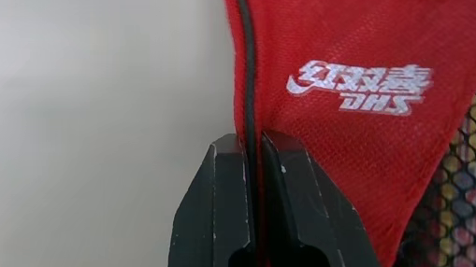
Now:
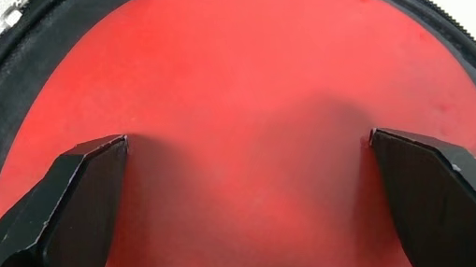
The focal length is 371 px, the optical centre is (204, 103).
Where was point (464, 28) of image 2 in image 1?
out of view
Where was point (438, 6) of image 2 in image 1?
out of view
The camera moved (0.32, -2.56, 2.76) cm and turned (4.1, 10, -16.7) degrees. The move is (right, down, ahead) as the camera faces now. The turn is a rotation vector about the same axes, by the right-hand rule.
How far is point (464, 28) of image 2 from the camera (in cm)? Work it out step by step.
In image 1: out of view, so can't triangulate
Depth by eye ≈ 13.2 cm
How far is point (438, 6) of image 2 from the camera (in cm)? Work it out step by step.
In image 1: out of view, so can't triangulate
Depth by eye ≈ 13.4 cm
